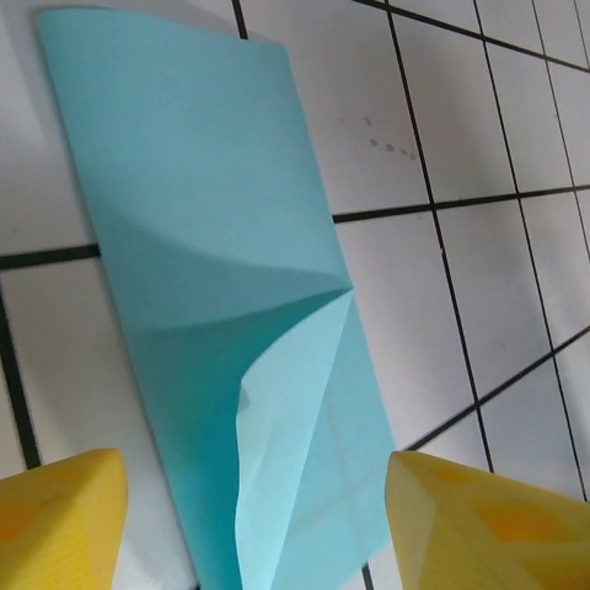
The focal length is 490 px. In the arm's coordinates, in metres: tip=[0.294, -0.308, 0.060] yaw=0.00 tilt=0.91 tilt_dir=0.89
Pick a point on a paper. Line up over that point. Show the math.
Paper: pixel (184, 125)
Going straight down, the gripper lands at: (138, 451)
Offset right in the picture ≈ 0.010 m
Offset up in the picture ≈ 0.099 m
Picture right, in the arm's axes = (cos(yaw), sin(yaw)) = (cos(0.00), sin(0.00)) = (1.000, 0.000)
Picture up, in the arm's axes = (-sin(yaw), cos(yaw)) = (0.000, 1.000)
Move = offset right × picture right + offset up × picture up = 0.010 × (1.000, 0.000) + 0.099 × (0.000, 1.000) = (0.010, 0.099) m
Goal = tip + move = (0.294, -0.308) + (0.010, 0.099) = (0.304, -0.209) m
Length of the move = √(0.010² + 0.099²) = 0.100 m
Lined up already (within 0.02 m)? 0.100 ≥ 0.02, so no
